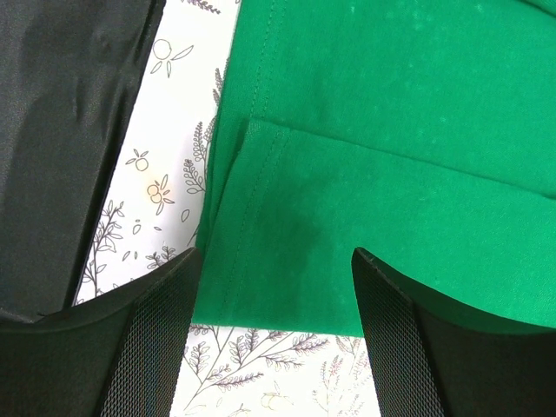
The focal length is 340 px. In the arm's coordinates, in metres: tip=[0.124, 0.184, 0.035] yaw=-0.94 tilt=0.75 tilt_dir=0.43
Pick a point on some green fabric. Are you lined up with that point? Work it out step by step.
Green fabric: at (443, 84)
Going straight down, the gripper lands at: (269, 247)
Error right in the picture ≈ 0.090 m
Error up in the picture ≈ 0.081 m
Picture right, in the arm's axes = (cos(yaw), sin(yaw)) = (cos(-0.94), sin(-0.94)) = (0.590, -0.808)
Picture up, in the arm's axes = (-sin(yaw), cos(yaw)) = (0.808, 0.590)
Move = error right × picture right + error up × picture up = 0.090 × (0.590, -0.808) + 0.081 × (0.808, 0.590) = (0.119, -0.025) m
Goal = tip + move = (0.124, 0.184) + (0.119, -0.025) = (0.243, 0.159) m
Length of the move = √(0.119² + (-0.025)²) = 0.122 m
Lined up (within 0.02 m)? 0.122 ≥ 0.02, so no
